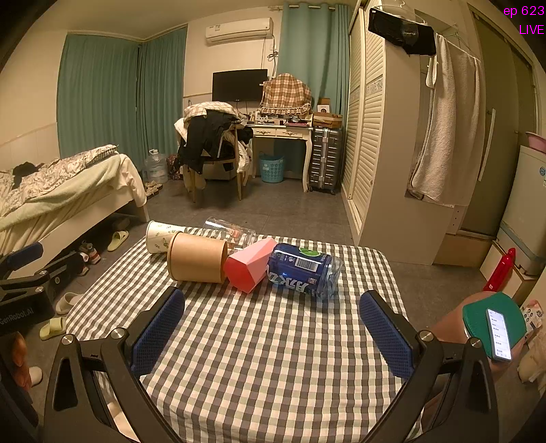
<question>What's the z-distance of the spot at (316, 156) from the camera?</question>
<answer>About 2.07 m.</answer>
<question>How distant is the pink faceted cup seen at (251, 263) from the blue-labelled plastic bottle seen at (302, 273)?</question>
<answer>About 0.08 m.</answer>
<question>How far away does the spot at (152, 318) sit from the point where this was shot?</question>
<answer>About 0.07 m.</answer>
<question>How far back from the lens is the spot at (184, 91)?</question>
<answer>About 2.39 m.</answer>
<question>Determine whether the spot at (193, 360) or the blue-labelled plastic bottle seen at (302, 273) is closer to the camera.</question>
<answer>The spot at (193, 360).</answer>
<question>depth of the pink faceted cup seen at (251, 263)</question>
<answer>About 0.31 m.</answer>
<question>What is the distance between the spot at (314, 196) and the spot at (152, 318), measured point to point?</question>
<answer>About 2.18 m.</answer>
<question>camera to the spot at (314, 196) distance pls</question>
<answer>About 2.17 m.</answer>
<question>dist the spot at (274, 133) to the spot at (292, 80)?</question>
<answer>About 0.77 m.</answer>
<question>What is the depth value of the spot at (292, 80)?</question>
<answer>About 2.01 m.</answer>
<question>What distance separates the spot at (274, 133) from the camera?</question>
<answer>About 2.04 m.</answer>
